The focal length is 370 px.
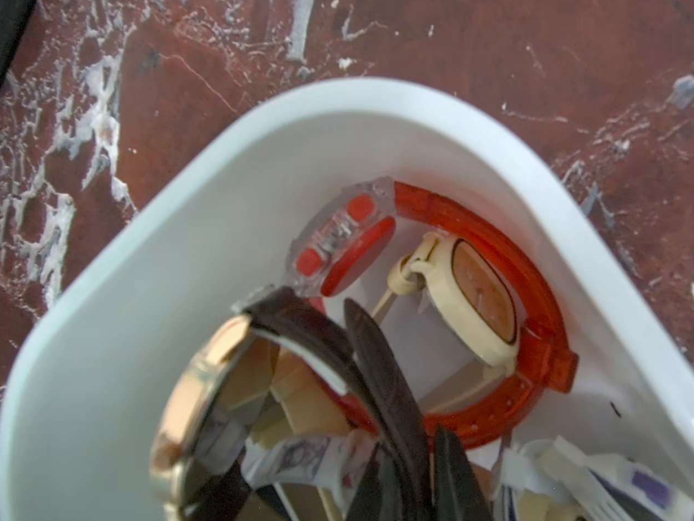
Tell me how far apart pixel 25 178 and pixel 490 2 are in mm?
250

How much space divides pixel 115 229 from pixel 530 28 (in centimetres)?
20.0

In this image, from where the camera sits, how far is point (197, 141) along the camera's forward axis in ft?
0.574

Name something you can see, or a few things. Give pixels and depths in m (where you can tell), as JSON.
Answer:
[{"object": "box walls", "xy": [116, 368]}, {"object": "gold-cased watch", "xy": [197, 408], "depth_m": 0.093}]

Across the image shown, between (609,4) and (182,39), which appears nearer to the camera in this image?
(609,4)

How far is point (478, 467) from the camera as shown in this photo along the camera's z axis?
10.3 centimetres

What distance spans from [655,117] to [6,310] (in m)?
0.319

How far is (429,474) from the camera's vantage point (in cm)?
8.6

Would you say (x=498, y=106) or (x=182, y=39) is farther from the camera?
(x=182, y=39)

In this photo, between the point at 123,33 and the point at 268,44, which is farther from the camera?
the point at 123,33

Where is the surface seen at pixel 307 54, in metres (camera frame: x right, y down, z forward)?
(-0.014, -0.076, 0.147)

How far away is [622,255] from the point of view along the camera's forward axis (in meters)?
0.099

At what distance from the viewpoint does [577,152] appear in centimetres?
10.3

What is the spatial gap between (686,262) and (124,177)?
23.0 centimetres

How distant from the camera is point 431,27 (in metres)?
0.123

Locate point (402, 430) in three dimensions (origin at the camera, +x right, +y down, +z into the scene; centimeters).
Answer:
(1.3, 3.6, 8.6)

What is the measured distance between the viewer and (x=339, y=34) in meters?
0.140

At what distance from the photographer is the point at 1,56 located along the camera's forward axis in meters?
0.225
